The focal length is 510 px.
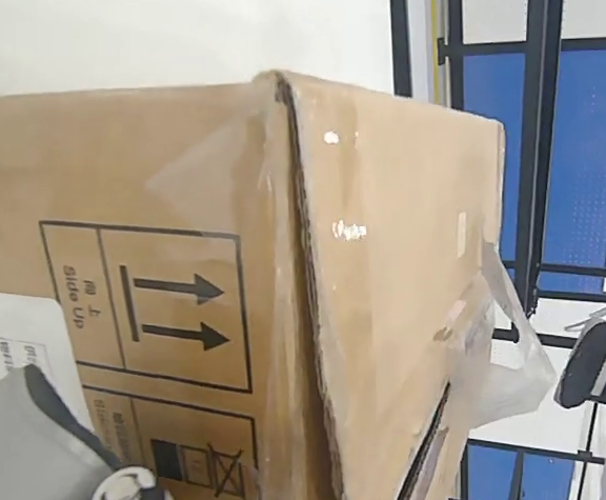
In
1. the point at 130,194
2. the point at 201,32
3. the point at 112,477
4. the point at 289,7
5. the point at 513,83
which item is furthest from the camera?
the point at 513,83

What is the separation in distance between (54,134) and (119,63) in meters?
0.177

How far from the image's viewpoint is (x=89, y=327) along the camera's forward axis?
0.111 m

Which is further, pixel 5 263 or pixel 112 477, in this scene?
pixel 5 263

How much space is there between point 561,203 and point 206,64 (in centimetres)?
296.9

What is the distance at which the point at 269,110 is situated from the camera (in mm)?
86

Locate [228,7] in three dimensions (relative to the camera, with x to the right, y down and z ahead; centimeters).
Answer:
(-4.2, -14.3, 34.5)

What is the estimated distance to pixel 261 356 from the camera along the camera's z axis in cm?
9.6

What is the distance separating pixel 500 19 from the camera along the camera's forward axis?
2.718 m

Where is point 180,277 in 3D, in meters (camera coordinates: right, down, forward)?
(-0.022, 0.005, 0.098)

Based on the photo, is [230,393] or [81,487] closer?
[81,487]

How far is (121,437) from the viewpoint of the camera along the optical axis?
0.114 meters

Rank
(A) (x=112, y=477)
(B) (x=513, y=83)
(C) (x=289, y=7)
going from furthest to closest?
(B) (x=513, y=83) → (C) (x=289, y=7) → (A) (x=112, y=477)

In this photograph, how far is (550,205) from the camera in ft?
9.453

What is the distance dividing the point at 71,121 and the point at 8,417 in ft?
0.173

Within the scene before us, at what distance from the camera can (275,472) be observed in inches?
3.95

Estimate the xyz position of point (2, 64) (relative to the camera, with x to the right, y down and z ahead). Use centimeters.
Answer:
(-10.8, -6.6, 21.8)

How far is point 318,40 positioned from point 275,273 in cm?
40.4

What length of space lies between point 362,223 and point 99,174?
1.98 inches

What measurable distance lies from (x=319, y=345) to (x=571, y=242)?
3.250 metres

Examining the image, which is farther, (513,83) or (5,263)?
(513,83)

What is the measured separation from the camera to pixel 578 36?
2.520 metres

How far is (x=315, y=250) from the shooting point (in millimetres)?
96
